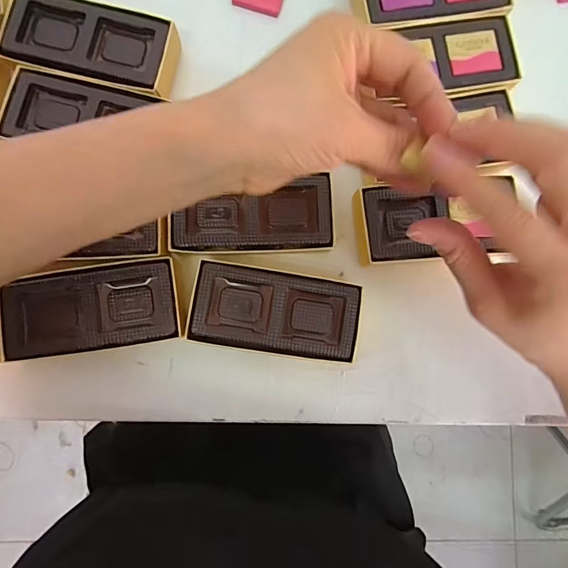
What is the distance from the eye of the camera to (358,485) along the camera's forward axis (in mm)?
434

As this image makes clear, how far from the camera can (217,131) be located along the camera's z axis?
0.168 meters

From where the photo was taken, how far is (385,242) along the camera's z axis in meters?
0.279

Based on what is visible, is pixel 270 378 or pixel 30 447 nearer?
pixel 270 378

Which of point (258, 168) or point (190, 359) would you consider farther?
point (190, 359)

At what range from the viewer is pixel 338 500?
412 mm

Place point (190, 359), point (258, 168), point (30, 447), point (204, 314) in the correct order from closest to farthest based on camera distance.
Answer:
point (258, 168)
point (204, 314)
point (190, 359)
point (30, 447)

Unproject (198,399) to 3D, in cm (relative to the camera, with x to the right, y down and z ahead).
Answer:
(-6.2, 8.4, 29.9)

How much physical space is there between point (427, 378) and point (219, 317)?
0.163m

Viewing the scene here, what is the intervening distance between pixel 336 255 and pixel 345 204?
40 mm

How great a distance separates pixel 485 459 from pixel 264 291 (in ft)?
3.291

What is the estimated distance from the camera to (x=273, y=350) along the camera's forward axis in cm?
28.1

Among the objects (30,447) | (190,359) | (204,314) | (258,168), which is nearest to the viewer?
(258,168)

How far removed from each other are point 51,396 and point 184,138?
227 mm

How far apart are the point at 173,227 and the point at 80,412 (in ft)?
0.495

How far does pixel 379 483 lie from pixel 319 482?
0.282ft

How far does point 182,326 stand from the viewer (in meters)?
0.269

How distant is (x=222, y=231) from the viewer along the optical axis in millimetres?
283

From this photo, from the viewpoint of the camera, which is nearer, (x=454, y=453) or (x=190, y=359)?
(x=190, y=359)

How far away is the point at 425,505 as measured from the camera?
0.999 m

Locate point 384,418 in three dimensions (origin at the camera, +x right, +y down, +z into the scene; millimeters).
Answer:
(75, 100, 303)

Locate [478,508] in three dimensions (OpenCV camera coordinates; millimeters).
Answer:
(478, 551, 1003)

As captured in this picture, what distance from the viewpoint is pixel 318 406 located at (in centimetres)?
30.2
